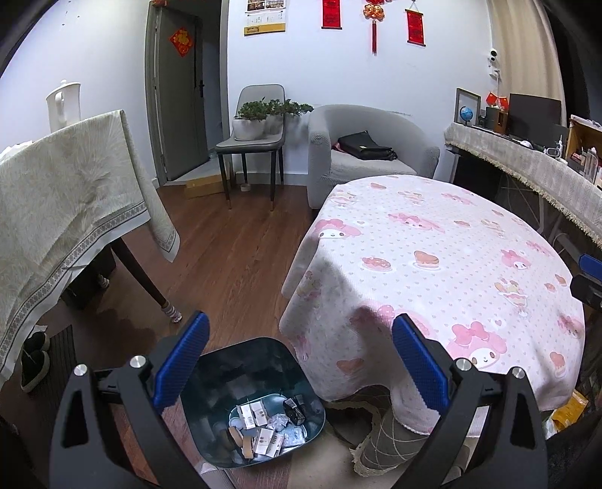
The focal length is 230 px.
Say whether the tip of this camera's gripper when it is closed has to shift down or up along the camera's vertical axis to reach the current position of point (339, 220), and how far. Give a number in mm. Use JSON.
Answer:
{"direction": "up", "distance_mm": 72}

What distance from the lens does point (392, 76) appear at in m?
1.210

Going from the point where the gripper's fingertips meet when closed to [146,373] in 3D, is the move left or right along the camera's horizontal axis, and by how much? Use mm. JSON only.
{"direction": "left", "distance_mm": 54}

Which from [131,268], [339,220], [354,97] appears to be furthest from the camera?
[354,97]

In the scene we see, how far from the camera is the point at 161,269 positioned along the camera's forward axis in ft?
3.240

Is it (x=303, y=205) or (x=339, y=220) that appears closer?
(x=339, y=220)

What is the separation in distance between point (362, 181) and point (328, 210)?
149mm

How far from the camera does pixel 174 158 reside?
2045mm

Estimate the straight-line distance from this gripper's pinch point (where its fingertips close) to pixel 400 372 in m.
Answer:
0.121

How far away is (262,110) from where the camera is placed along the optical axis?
3.775ft

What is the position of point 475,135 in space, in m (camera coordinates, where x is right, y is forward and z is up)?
(1.126, 1.021, 0.732)

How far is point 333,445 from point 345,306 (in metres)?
0.477

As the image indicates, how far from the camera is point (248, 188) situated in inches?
68.28

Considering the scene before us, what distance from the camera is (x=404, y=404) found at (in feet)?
0.507

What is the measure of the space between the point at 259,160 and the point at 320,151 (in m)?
0.864

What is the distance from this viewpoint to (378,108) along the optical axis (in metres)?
1.382

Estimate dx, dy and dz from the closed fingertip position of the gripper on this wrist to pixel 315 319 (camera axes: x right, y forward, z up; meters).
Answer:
(0.020, 0.143, -0.051)

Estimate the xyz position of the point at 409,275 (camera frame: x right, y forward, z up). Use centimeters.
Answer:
(10.7, 20.8, -2.5)

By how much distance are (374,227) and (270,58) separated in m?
1.707

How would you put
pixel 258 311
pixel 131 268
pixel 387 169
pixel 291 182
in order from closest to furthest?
pixel 131 268 → pixel 258 311 → pixel 387 169 → pixel 291 182

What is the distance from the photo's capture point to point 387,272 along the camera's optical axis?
210mm

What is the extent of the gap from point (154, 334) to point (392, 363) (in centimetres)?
82.8

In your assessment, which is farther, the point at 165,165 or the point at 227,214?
the point at 165,165

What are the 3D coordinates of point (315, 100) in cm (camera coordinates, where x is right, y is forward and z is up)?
(11.5, 141.9, 107.2)

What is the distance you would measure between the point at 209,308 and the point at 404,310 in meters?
0.792

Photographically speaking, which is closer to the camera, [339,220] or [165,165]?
[339,220]

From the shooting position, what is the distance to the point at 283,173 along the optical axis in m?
1.769
